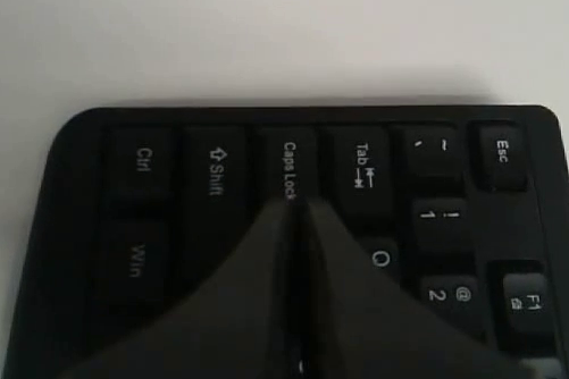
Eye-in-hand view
The gap between the jaw tips and the keyboard at (153, 166) is about 47 mm.
